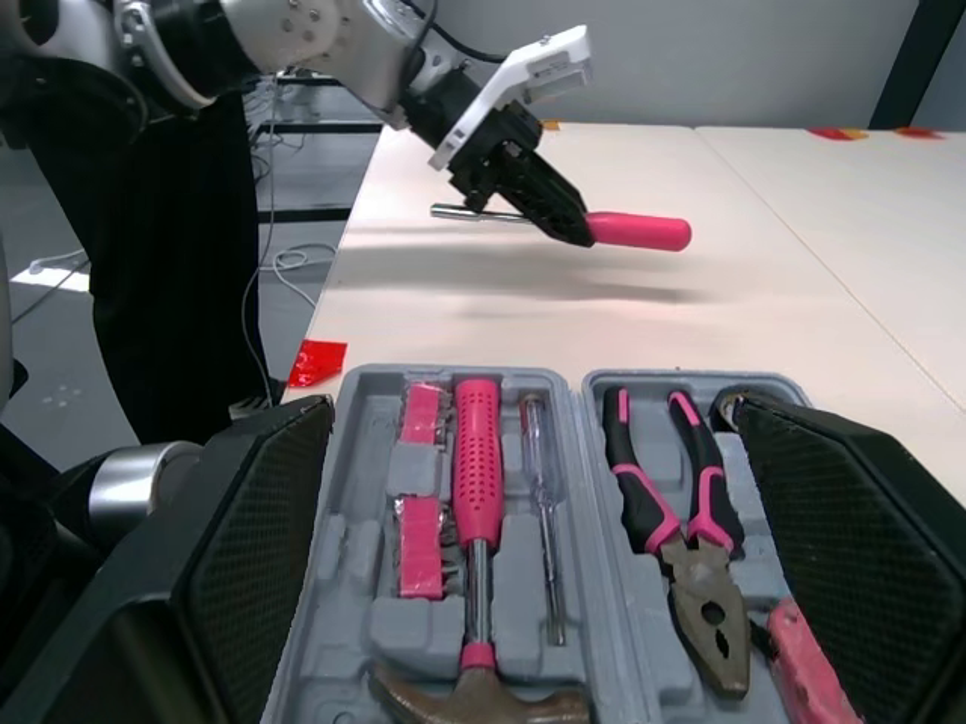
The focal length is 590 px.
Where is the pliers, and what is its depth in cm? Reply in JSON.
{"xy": [705, 599], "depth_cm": 21.9}
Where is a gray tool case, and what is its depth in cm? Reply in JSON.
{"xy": [625, 655], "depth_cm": 20.4}
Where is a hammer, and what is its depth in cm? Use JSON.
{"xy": [480, 700], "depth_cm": 19.1}
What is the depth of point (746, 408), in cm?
10.0
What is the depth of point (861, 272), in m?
0.457
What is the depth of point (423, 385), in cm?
31.2
